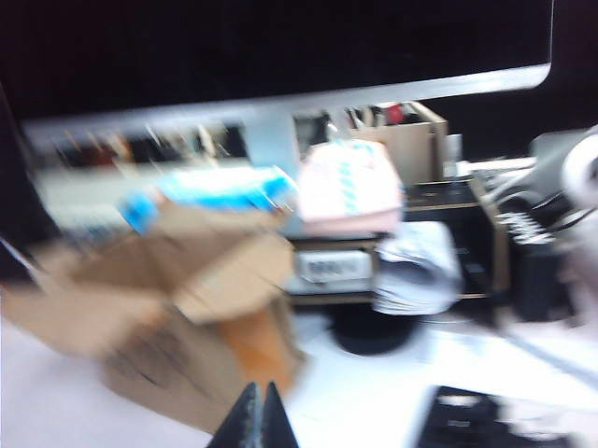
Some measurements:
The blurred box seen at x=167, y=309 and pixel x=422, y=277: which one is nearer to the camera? The blurred box seen at x=167, y=309, I think.
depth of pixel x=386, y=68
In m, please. Estimated at 0.455 m.
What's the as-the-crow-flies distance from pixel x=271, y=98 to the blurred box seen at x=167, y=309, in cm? Looks like 28.3 cm.
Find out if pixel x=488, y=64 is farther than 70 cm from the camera No.
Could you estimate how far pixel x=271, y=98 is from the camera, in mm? Somewhere near 488 mm.
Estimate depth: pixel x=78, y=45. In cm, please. Depth: 50.7 cm.
